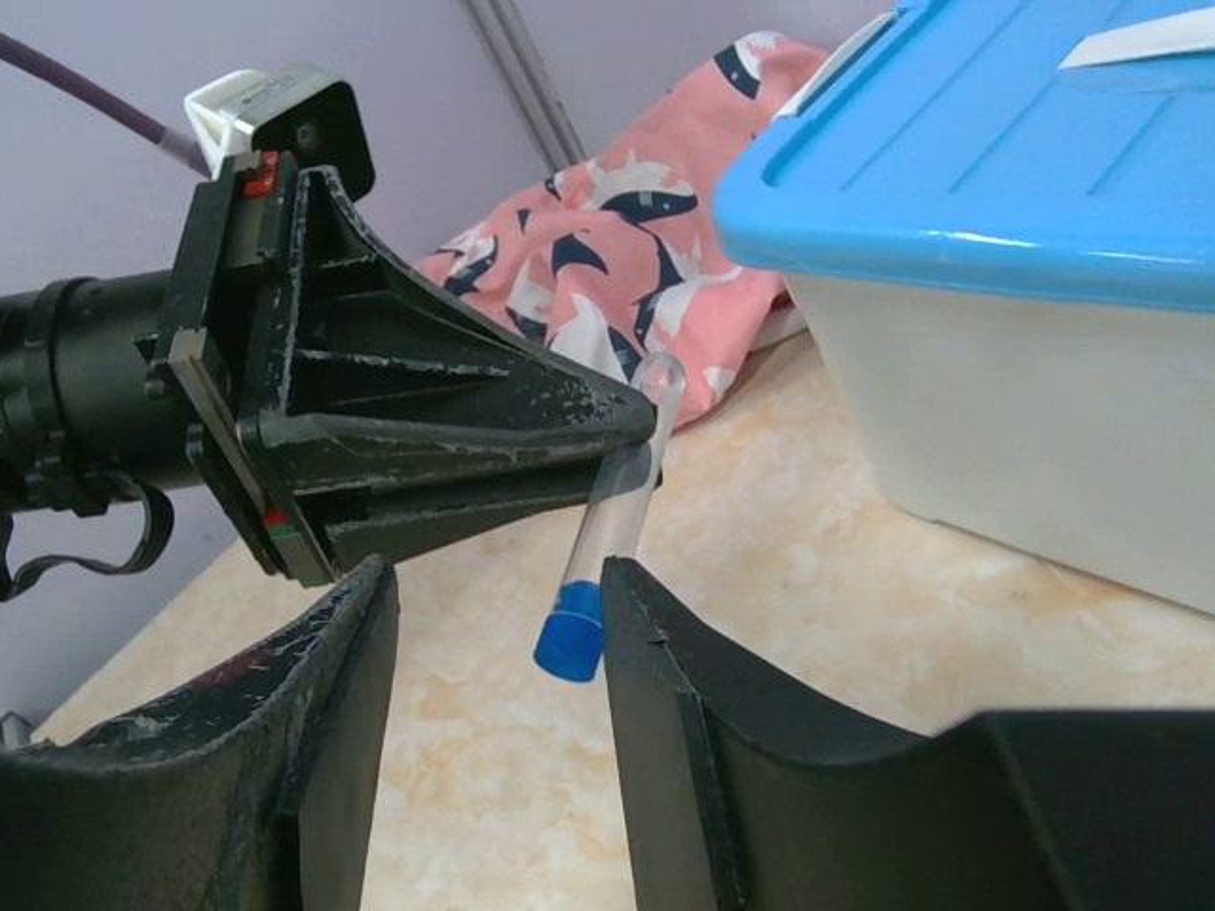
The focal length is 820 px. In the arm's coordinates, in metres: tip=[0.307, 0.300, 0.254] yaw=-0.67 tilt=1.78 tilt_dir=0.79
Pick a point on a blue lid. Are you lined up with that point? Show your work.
Blue lid: pixel (976, 169)
Going straight down, the gripper lands at: (553, 642)
Offset right in the picture ≈ 0.147 m
Offset up in the picture ≈ 0.160 m
Picture right, in the arm's axes = (cos(yaw), sin(yaw)) = (cos(-0.67), sin(-0.67)) = (0.784, -0.621)
Picture up, in the arm's axes = (-sin(yaw), cos(yaw)) = (0.621, 0.784)
Move = offset right × picture right + offset up × picture up = 0.147 × (0.784, -0.621) + 0.160 × (0.621, 0.784) = (0.215, 0.034) m
New position = tip + move = (0.307, 0.300) + (0.215, 0.034) = (0.522, 0.334) m
Distance to move = √(0.215² + 0.034²) = 0.218 m
Lined up (within 0.02 m)? 0.218 ≥ 0.02, so no
